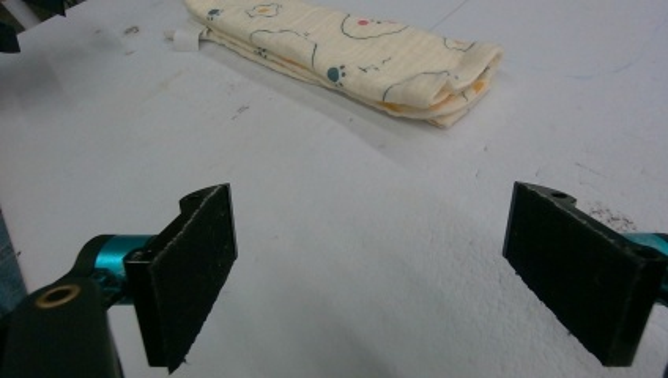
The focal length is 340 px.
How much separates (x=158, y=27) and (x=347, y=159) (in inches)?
12.16

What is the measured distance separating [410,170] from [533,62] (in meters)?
0.120

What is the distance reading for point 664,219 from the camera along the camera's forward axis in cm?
14.2

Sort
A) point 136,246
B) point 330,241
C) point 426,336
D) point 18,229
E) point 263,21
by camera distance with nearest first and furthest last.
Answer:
1. point 136,246
2. point 426,336
3. point 330,241
4. point 18,229
5. point 263,21

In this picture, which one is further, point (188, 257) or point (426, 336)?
point (426, 336)

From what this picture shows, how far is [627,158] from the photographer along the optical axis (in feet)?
0.535

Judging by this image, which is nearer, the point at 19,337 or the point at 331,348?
the point at 19,337

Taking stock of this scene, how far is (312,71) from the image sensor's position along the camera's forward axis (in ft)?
0.764

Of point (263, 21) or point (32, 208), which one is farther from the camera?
point (263, 21)

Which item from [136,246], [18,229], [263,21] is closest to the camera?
[136,246]

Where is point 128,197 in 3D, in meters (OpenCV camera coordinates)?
(-0.128, 0.006, 0.213)

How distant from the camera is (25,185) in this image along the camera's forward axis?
24.3 cm

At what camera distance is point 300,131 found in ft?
0.721

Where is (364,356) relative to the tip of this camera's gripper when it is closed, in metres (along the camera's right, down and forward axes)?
(0.003, 0.058, 0.019)

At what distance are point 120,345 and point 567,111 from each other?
0.255 m

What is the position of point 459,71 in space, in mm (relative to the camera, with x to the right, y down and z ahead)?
(70, -66, 191)

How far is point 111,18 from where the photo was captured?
0.417 m

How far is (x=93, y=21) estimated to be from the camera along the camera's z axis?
0.420m

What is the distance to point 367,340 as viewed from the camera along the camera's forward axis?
0.135 meters

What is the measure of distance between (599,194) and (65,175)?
0.322 metres

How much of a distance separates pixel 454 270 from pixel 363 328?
0.046 meters

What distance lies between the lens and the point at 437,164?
182mm

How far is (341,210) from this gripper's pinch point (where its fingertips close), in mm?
64

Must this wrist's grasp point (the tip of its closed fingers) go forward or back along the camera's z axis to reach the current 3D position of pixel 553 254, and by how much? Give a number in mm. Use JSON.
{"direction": "back", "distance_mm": 31}

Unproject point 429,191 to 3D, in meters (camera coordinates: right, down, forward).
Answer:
(0.048, 0.001, 0.173)

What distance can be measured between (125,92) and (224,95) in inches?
4.13

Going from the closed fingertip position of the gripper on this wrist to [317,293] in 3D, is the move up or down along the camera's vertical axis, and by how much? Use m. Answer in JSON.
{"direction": "down", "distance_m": 0.040}
